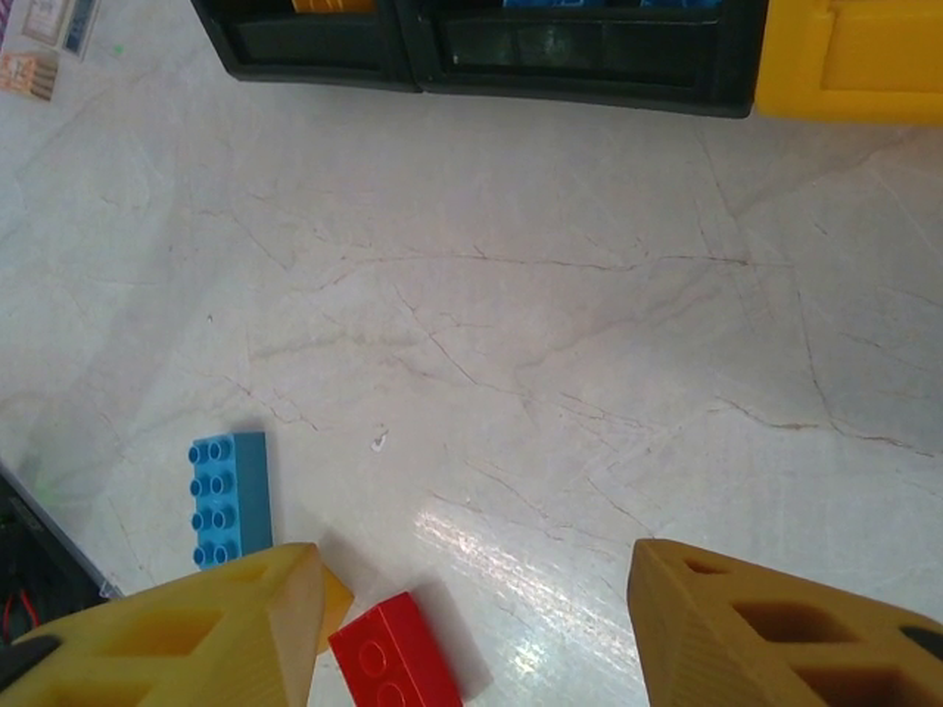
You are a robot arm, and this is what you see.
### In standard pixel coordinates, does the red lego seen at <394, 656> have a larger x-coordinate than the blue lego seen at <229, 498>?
yes

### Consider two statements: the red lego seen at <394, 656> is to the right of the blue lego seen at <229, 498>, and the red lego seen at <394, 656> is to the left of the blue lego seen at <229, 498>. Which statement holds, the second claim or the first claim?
the first claim

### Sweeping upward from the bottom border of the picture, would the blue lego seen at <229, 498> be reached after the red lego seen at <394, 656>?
yes

